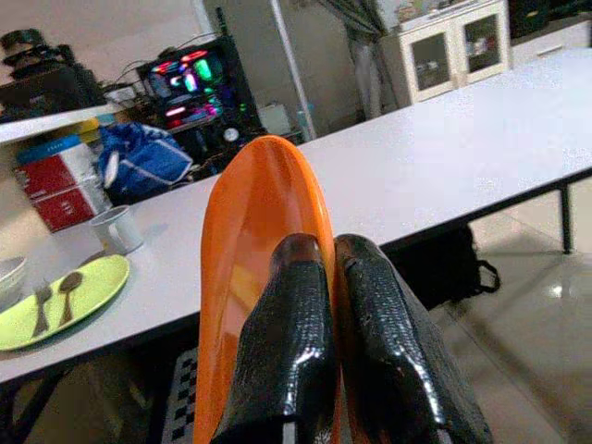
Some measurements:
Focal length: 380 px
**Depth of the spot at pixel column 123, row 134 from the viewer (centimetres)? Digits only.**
115.6

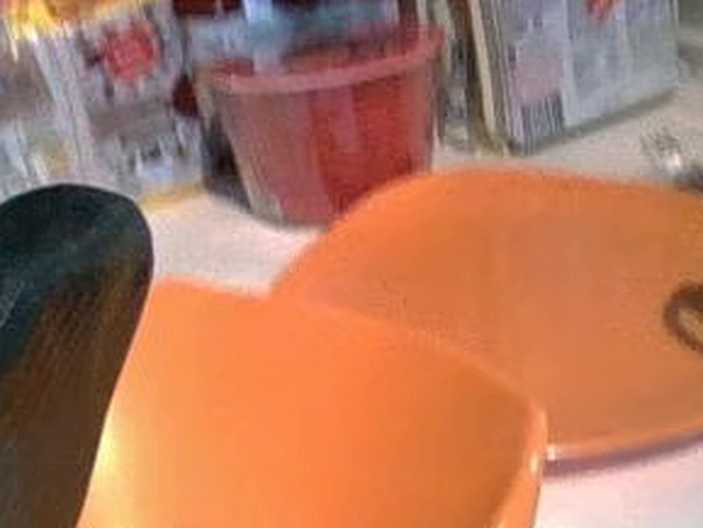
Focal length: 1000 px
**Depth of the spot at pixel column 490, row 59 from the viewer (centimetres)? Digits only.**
52.9

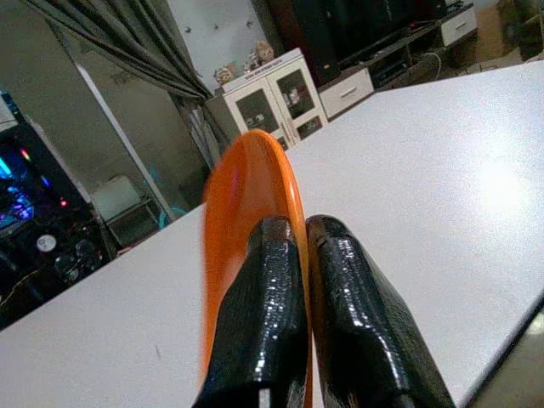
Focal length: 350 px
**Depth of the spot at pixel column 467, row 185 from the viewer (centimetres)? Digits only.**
41.1

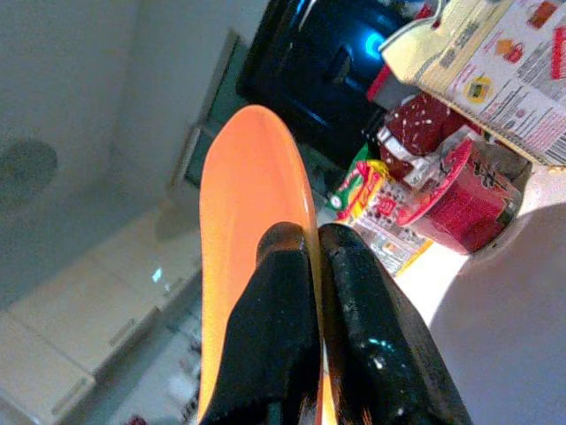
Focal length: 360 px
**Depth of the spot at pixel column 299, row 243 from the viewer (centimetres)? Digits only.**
8.1

